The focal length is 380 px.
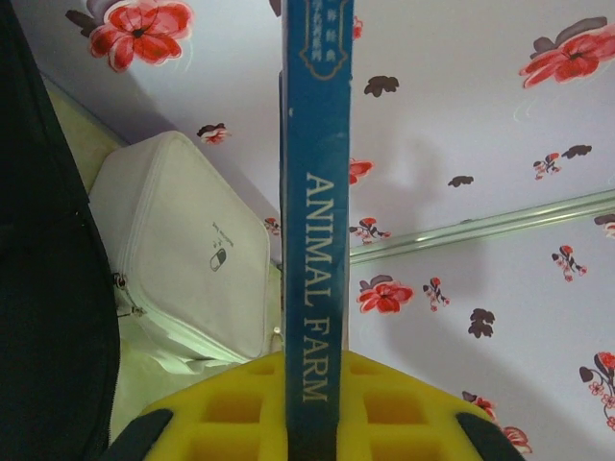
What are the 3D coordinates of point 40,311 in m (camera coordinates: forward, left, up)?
(0.279, 0.199, -0.061)

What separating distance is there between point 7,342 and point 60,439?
0.253 ft

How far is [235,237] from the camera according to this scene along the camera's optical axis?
51.2 cm

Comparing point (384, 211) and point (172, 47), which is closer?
point (172, 47)

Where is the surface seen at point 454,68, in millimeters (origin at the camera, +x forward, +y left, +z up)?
(450, -176, 194)

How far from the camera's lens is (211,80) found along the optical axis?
1.437ft

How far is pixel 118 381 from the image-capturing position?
15.58 inches

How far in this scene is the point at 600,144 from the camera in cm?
58.9

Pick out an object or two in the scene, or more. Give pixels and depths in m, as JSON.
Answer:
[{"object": "book", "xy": [317, 192], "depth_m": 0.056}]

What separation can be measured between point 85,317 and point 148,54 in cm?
27.9

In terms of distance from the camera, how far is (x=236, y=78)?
1.441ft

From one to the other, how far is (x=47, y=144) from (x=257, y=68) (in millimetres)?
232

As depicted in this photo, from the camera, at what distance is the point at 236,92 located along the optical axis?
0.457 meters

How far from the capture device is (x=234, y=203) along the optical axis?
1.737ft

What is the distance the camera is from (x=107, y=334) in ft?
1.043

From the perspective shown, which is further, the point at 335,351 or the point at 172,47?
the point at 172,47

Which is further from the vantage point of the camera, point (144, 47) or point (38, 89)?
point (144, 47)

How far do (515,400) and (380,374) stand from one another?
705 mm
